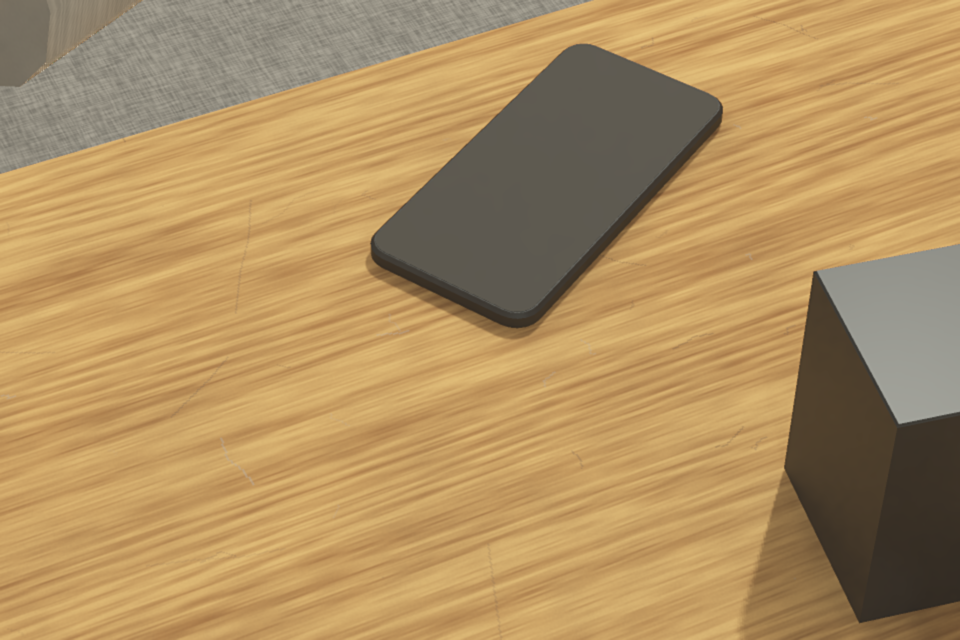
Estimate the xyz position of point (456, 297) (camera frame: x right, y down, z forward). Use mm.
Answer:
(-9, -8, 932)

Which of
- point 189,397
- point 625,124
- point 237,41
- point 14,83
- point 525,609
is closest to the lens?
point 14,83

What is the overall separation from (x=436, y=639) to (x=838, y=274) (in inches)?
7.01

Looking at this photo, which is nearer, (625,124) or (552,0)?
(625,124)

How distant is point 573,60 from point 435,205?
105 mm

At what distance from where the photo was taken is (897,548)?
2.646 ft

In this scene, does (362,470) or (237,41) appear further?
(237,41)

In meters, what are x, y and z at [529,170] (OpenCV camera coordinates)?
(0.019, -0.059, 0.978)

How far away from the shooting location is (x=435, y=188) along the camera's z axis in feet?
3.18

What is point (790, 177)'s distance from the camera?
0.99 meters

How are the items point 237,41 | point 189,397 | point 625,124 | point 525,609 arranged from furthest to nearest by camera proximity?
1. point 237,41
2. point 625,124
3. point 189,397
4. point 525,609

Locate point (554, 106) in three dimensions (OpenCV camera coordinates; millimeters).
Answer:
(30, -86, 1006)

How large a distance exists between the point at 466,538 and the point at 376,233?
0.15 m

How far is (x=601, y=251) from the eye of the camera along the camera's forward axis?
954mm

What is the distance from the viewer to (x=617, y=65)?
1.02 meters

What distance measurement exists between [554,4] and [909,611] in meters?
1.26

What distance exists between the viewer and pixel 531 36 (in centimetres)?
105.1

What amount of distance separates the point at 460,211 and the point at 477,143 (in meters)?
0.04

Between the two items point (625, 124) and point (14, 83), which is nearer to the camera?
point (14, 83)

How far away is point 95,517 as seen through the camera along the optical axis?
859 mm

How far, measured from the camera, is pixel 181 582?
840 mm

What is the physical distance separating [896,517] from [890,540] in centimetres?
1.1

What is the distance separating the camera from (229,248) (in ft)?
3.14
